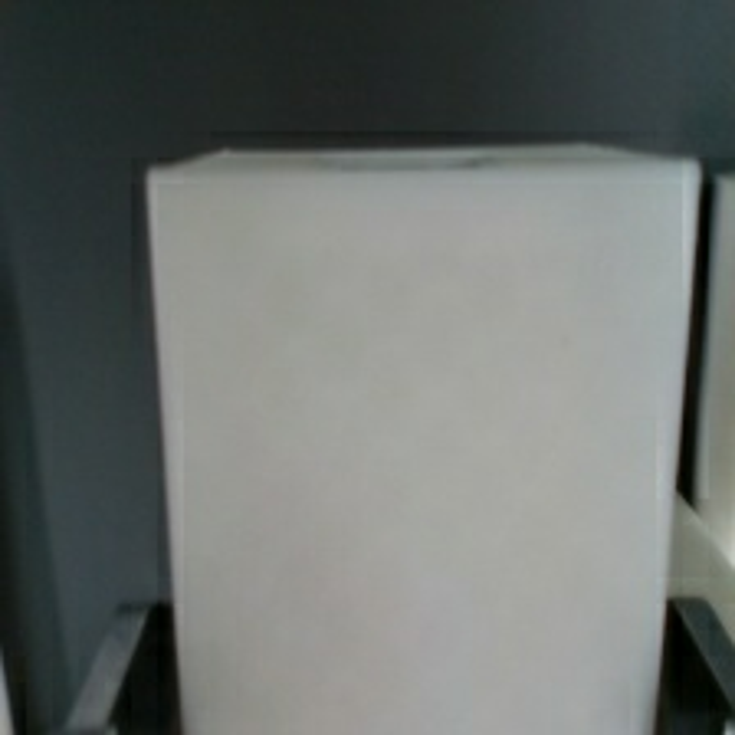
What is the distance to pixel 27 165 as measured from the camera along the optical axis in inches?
9.11

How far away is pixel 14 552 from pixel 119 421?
0.237 feet

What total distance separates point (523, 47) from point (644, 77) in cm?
5.3

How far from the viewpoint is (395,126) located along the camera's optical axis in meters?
0.226

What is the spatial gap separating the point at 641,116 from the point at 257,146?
0.168m

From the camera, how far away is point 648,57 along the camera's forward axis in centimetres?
22.3

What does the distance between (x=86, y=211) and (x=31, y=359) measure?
5.2 centimetres

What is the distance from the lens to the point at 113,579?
0.867ft

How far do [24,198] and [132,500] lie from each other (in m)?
0.092

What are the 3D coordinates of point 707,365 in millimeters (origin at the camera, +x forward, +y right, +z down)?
(240, 154, 1)

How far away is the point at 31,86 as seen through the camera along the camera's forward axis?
0.225 m

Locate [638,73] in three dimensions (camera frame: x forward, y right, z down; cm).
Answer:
(22.4, 11.4, -7.0)

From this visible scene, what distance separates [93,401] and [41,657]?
0.297 feet

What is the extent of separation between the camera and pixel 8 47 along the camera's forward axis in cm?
22.2

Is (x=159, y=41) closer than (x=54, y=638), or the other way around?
(x=159, y=41)

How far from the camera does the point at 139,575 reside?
26.4 centimetres

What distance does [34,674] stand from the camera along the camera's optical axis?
0.274m

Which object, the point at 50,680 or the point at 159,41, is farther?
the point at 50,680

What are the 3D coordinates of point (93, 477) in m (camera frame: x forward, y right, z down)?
(0.255, -0.137, 0.032)

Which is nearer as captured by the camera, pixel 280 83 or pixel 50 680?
pixel 280 83

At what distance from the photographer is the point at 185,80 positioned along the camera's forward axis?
22.3 cm
